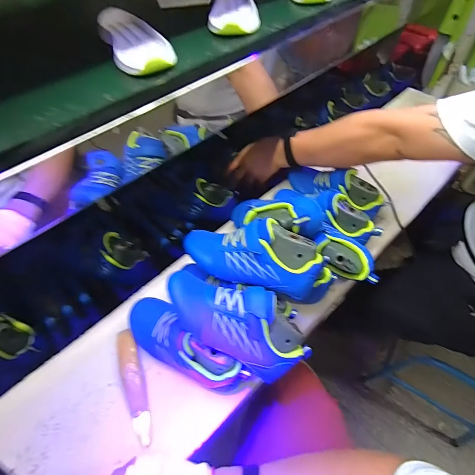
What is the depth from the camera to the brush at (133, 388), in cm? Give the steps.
Opposite edges: (121, 331), (148, 446)
True size across the line of sight ≈ 17.8 cm
Size in the image = √((148 − 121)² + (446 − 331)²) = 118 px
Focal length ≈ 310 px
Depth = focal length × true size ÷ size in the image = 310 × 17.8 ÷ 118 = 46.8 cm
